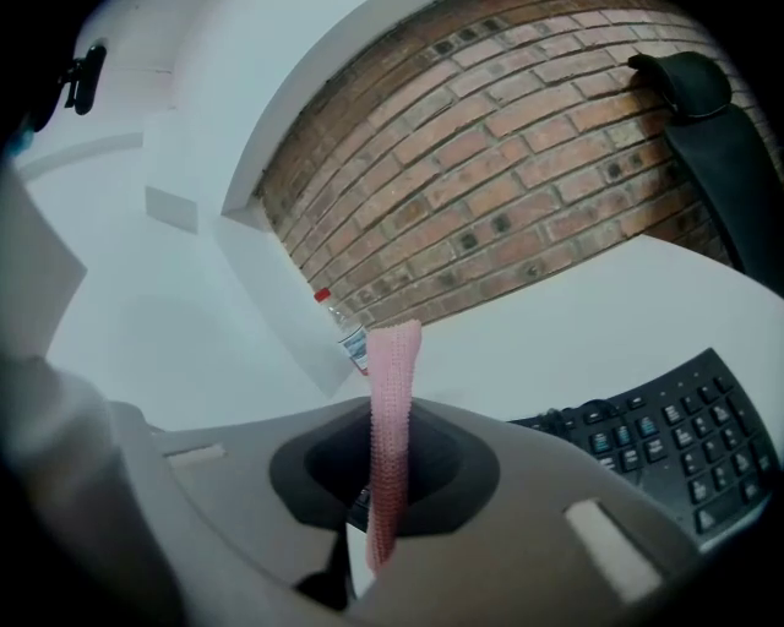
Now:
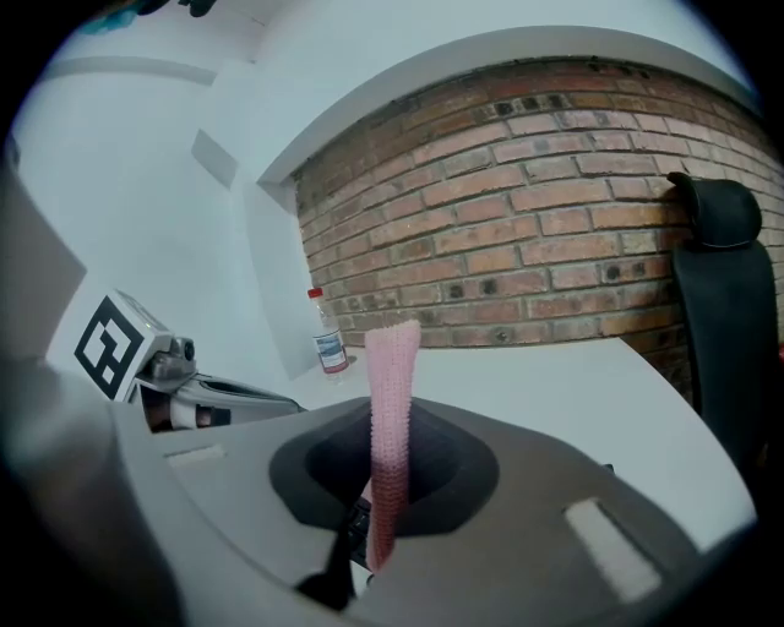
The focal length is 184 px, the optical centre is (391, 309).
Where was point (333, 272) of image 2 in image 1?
[332, 272]
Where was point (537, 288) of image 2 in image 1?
[549, 208]
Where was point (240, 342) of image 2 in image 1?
[265, 377]
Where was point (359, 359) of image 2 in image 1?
hidden
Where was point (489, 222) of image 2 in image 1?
[475, 157]
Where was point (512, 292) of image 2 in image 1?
[526, 220]
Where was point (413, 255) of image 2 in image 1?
[409, 220]
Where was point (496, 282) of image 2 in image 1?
[507, 216]
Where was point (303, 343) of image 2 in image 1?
[328, 354]
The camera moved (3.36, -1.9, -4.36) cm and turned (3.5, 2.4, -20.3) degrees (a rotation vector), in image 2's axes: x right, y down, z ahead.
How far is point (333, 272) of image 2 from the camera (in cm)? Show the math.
In image 1: (332, 272)
Lens distortion: small
With the camera's turn undone = (332, 272) rotated by (-3.5, -2.4, 20.3) degrees = (339, 264)
Parallax in y = 264 - 272 = -8 px, too small to triangulate
Depth by eye: about 60.5 cm
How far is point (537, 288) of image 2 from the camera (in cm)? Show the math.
In image 1: (549, 208)
Lens distortion: too large to triangulate
Depth by eye: about 34.0 cm
